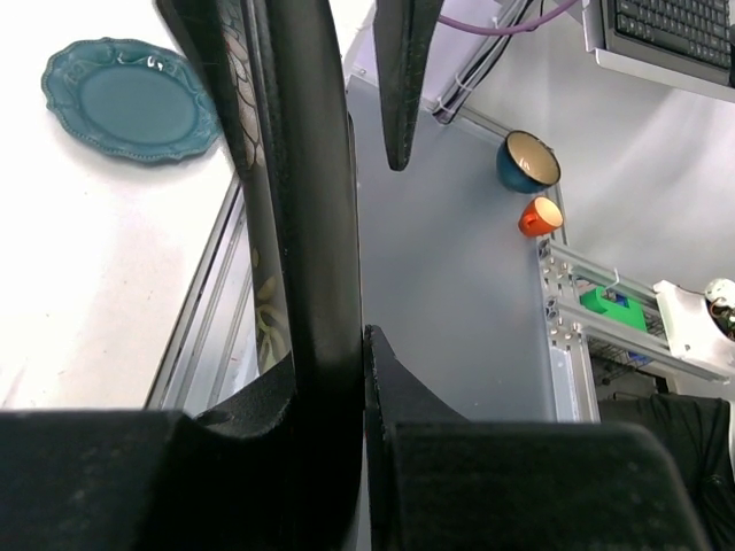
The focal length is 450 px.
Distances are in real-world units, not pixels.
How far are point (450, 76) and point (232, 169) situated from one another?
0.453 m

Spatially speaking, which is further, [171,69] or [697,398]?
[697,398]

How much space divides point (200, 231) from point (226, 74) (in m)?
0.428

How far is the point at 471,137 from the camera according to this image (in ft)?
2.839

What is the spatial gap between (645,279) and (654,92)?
69.0cm

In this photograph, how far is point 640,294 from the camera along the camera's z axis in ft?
2.751

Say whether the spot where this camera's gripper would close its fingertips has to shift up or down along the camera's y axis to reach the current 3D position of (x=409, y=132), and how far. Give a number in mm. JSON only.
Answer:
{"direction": "up", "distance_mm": 66}

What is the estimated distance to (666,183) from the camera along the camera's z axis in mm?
1057

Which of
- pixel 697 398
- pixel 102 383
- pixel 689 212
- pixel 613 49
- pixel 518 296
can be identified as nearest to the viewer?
pixel 102 383

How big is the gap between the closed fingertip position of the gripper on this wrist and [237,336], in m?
0.368

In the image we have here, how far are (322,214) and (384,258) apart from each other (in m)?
0.545

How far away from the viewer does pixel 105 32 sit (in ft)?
1.987

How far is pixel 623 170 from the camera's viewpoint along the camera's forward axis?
1.040 m

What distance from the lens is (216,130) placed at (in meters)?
0.581

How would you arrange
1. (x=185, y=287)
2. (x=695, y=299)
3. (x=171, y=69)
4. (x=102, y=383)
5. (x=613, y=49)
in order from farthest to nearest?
(x=695, y=299) > (x=171, y=69) > (x=613, y=49) > (x=185, y=287) > (x=102, y=383)

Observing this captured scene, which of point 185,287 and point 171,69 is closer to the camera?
point 185,287

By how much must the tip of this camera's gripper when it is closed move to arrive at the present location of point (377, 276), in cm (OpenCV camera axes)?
(2.1, -2.1, 45.8)

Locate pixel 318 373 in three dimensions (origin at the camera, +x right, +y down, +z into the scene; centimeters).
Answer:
(-1.0, 2.0, 9.5)

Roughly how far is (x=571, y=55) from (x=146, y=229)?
0.796 meters

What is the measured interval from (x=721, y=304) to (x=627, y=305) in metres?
0.139

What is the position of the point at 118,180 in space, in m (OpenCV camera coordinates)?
(-0.285, -0.113, 0.515)

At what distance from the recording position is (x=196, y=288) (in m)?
0.495

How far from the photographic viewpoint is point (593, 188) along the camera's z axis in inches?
43.10

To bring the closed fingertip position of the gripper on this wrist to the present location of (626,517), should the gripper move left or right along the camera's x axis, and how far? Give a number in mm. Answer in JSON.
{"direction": "right", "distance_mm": 23}

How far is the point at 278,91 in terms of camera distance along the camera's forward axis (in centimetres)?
7.3

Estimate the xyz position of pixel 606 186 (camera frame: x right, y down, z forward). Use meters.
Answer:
(0.586, -0.224, 1.084)

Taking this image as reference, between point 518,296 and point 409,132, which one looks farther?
point 518,296
